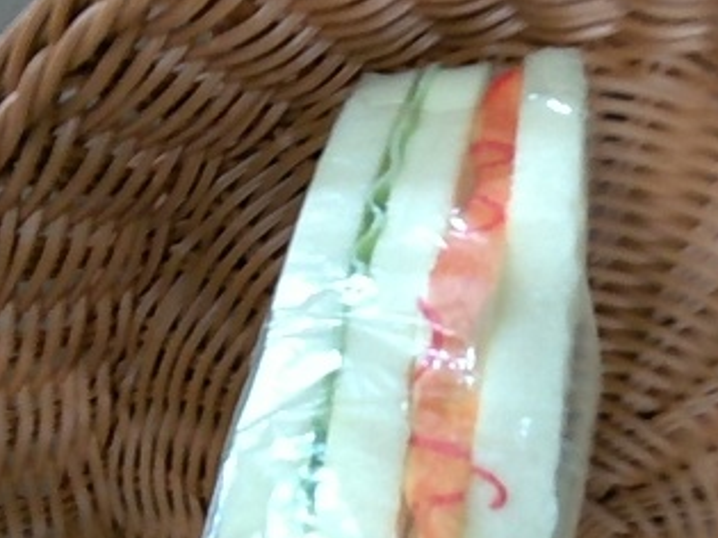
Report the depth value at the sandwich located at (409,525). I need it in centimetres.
Roughly 11.6 cm from the viewpoint.
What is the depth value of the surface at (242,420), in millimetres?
132 mm, roughly.
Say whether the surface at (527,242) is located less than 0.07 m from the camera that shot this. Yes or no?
No
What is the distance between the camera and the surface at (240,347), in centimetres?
The surface at (240,347) sits about 21.6 cm away.
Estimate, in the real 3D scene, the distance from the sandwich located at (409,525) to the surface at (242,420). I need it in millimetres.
~31 mm
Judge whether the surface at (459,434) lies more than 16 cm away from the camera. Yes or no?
No
